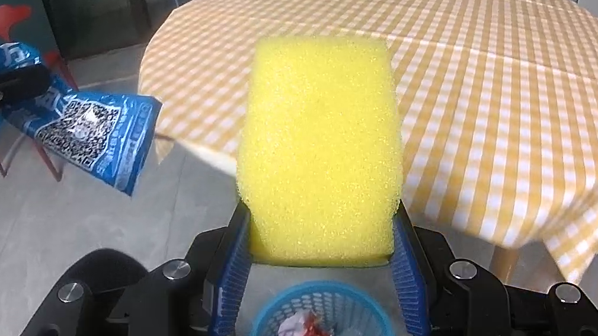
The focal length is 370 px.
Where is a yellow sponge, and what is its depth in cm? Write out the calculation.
Location: (319, 170)
Opposite edges: (239, 151), (401, 151)
Size in the image = 401 - 239 = 162 px
Real size ≈ 5.7 cm
Distance = focal length × real size / size in the image = 370 × 5.7 / 162 = 13.0 cm
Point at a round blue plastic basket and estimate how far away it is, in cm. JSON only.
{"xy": [342, 307], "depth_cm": 72.8}
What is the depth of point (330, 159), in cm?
12.4
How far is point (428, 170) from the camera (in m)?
0.269
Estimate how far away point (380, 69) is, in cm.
14.3
